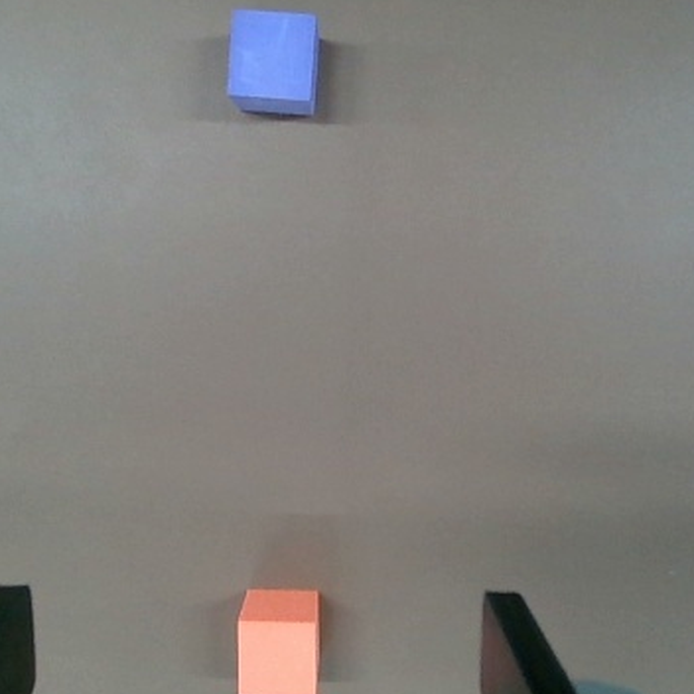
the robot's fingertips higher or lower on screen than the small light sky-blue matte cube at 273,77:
lower
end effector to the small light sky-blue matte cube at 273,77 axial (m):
0.405
